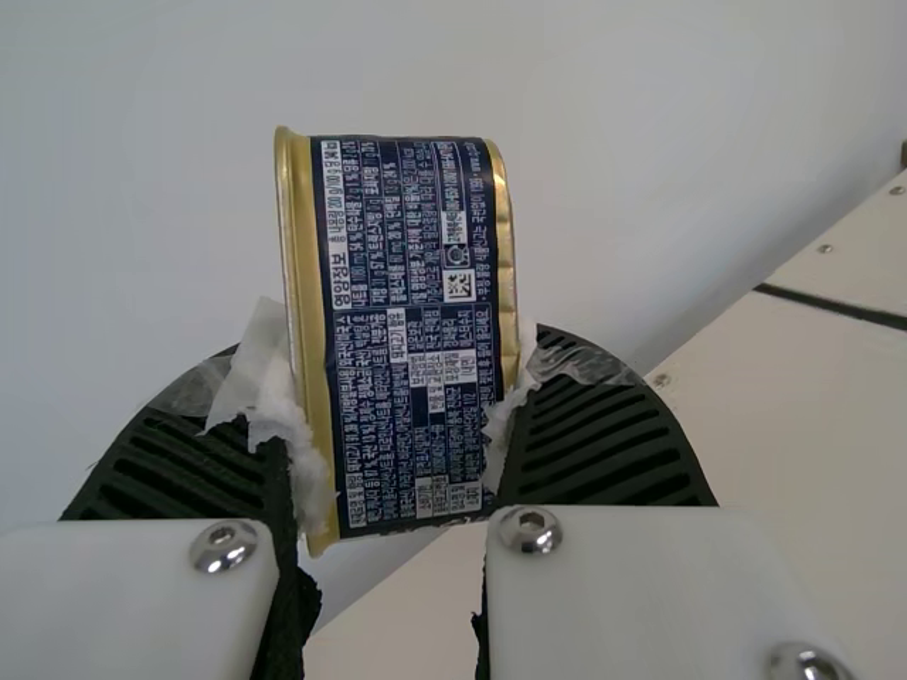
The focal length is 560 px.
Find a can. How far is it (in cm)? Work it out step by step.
Position in the image: (413, 284)
Edges: (388, 137), (426, 526)
Span in the image = √((426 - 388)² + (526 - 137)²) = 391 px
Actual span ≈ 7.6 cm
Depth = focal length × actual span / span in the image = 560 × 7.6 / 391 = 10.9 cm
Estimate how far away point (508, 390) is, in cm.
10.9
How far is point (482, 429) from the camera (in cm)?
10.9
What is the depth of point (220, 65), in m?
0.34
